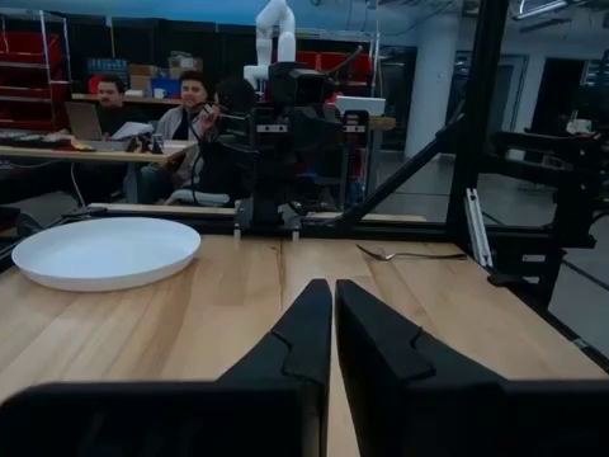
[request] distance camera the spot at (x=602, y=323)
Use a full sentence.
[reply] The distance from the camera to the spot at (x=602, y=323) comes out to 2.30 m.
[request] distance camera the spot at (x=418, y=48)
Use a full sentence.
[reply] The distance from the camera to the spot at (x=418, y=48) comes out to 4.87 m.
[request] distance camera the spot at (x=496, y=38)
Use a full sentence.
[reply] The distance from the camera to the spot at (x=496, y=38) comes out to 0.72 m.
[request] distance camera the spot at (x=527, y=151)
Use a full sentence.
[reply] The distance from the camera to the spot at (x=527, y=151) comes out to 0.85 m.
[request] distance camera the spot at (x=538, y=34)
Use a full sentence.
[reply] The distance from the camera to the spot at (x=538, y=34) comes out to 4.66 m.
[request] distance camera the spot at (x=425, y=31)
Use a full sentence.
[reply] The distance from the camera to the spot at (x=425, y=31) comes out to 4.83 m.
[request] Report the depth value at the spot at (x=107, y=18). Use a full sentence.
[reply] The distance from the camera to the spot at (x=107, y=18) is 4.25 m.
